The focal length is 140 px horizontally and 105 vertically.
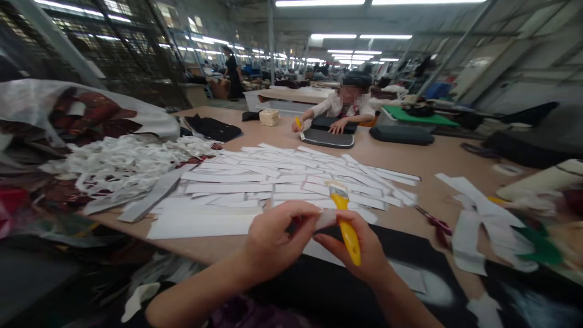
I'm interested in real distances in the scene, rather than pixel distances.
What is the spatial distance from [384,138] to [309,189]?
2.318 ft

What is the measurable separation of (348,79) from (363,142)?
0.55 meters

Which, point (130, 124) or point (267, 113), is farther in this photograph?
point (267, 113)

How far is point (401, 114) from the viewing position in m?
1.56

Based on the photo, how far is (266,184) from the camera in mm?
504

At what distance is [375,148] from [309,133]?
407 mm

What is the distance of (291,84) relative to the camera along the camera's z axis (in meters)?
2.64

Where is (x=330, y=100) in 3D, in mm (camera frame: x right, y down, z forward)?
(273, -641, 1050)

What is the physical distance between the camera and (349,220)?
0.18 meters

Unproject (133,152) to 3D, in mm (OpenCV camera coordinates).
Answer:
(-499, -56, 448)

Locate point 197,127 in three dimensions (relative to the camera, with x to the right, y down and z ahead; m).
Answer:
(-0.514, -0.277, 0.776)

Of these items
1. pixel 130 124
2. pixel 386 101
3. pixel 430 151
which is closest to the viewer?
pixel 130 124

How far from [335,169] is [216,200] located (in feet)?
1.50

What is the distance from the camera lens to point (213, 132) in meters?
0.81

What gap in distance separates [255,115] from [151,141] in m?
0.79

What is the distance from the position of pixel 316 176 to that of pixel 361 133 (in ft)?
2.29

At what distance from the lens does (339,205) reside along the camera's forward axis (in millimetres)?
222

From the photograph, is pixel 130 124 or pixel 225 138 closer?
pixel 130 124

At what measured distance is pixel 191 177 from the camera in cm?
48.2

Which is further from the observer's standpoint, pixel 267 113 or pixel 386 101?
pixel 386 101

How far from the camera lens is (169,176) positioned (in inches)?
19.06

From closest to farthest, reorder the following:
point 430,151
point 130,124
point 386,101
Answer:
point 130,124 < point 430,151 < point 386,101

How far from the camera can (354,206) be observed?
0.45 m
